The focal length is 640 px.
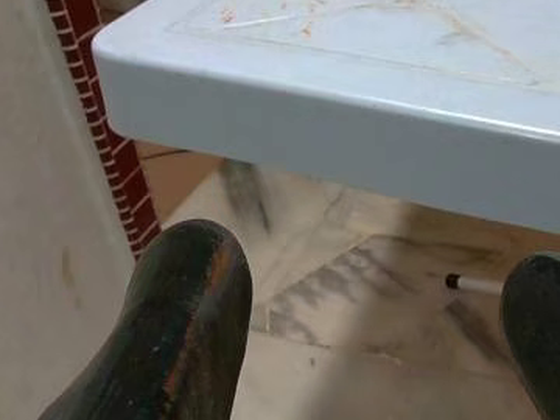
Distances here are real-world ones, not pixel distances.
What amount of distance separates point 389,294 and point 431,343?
133mm

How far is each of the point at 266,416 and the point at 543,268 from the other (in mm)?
939

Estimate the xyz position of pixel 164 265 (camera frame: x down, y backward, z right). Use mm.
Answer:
(8, -88, -16)

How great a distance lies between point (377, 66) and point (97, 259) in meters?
0.713

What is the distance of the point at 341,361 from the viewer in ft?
3.421

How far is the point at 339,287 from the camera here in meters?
1.175

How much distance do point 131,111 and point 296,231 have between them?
100.0 centimetres

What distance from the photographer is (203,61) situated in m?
0.295

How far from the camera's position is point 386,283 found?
117.0cm

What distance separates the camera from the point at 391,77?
10.60 inches

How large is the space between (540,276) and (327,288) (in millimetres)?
1092

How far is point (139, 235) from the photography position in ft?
3.136

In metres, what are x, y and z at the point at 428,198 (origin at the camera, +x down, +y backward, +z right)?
(-0.005, -0.264, 0.063)

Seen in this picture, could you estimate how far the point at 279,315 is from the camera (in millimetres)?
1139

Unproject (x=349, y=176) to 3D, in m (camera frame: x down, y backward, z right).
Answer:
(-0.014, -0.278, 0.031)

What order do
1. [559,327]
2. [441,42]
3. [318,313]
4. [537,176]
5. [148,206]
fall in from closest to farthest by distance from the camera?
1. [559,327]
2. [537,176]
3. [441,42]
4. [148,206]
5. [318,313]

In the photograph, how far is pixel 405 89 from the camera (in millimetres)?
260

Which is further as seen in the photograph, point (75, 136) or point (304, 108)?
point (75, 136)

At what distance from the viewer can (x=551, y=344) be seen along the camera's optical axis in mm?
86

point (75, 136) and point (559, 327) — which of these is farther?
point (75, 136)

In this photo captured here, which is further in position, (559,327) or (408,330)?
(408,330)

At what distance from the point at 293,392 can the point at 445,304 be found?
325 millimetres

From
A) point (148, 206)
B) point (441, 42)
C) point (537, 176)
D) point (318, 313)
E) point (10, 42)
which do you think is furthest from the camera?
point (318, 313)
